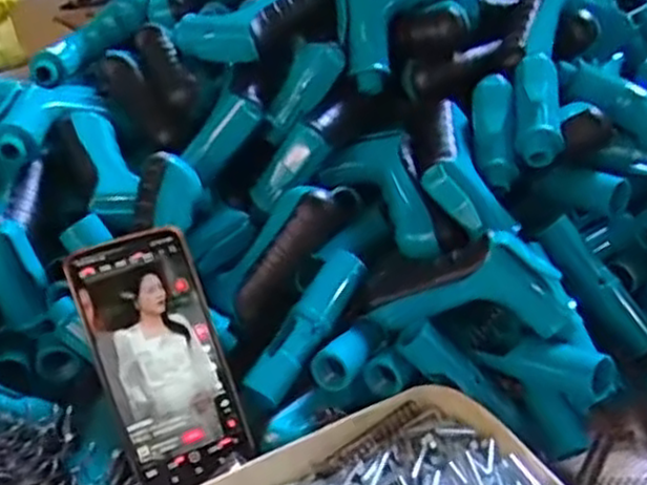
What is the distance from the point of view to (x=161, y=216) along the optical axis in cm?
52.5

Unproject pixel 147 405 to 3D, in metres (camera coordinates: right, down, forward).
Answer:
(-0.112, 0.104, 0.481)

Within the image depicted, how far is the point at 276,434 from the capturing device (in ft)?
1.615

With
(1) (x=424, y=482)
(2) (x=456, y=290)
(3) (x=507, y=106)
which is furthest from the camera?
(3) (x=507, y=106)

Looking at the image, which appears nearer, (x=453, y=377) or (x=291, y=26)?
(x=453, y=377)

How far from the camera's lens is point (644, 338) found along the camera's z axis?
0.561 meters

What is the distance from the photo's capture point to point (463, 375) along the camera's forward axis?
0.510 m

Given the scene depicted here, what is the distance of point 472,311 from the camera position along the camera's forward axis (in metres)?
0.542

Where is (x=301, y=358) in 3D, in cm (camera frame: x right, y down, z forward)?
(-1.5, 7.9, 51.5)

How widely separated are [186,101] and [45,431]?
0.904 ft

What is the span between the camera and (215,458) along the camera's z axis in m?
0.486

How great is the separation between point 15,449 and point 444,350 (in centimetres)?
27.5

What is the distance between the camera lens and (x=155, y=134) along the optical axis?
621 mm

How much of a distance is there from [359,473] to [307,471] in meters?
0.035

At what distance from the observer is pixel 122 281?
1.613 feet

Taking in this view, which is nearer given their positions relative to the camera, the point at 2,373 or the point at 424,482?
the point at 424,482

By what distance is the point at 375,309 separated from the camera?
0.540 metres

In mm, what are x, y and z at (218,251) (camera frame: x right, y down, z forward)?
(-79, 7, 578)

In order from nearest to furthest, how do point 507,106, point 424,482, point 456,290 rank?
point 424,482
point 456,290
point 507,106

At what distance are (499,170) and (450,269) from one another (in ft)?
0.301

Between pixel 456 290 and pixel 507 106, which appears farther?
pixel 507 106

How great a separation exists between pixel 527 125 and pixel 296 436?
0.913 feet

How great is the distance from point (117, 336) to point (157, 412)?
0.054 metres
